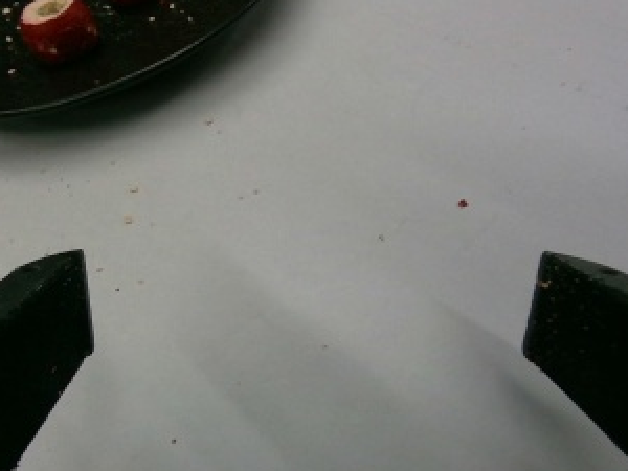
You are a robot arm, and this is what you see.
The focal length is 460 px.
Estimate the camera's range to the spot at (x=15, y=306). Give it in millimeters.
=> About 63 millimeters from the camera.
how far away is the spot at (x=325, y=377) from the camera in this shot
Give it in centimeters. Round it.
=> 12 centimeters.
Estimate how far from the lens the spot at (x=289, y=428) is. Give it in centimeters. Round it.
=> It's roughly 11 centimeters from the lens.
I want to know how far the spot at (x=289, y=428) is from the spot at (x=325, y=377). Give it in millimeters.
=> About 15 millimeters.
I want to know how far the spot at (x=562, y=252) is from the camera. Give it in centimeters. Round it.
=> I'd say 13 centimeters.
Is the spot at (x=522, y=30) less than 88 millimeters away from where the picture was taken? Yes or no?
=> No.
